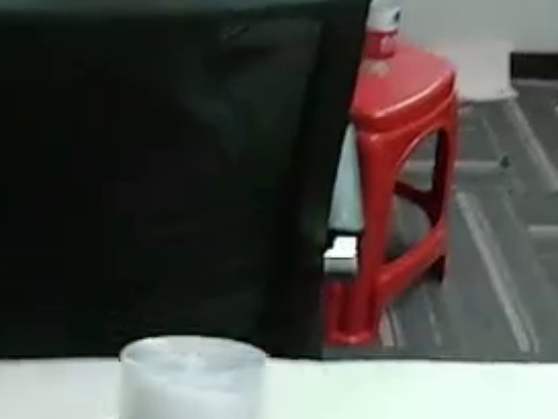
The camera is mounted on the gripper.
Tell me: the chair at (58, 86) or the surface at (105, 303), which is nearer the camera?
The chair at (58, 86) is in front.
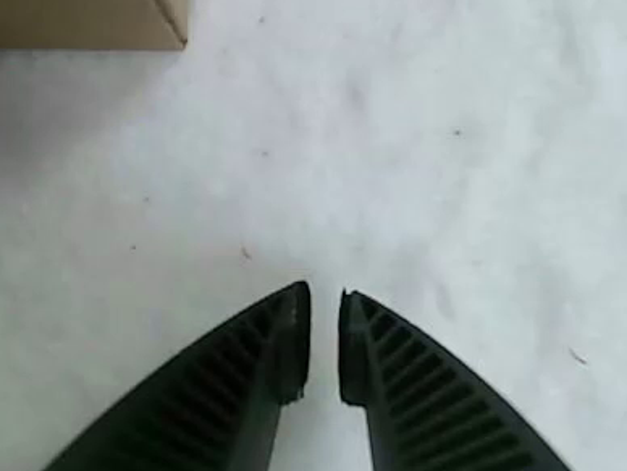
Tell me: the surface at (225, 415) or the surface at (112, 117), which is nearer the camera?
The surface at (225, 415) is in front.
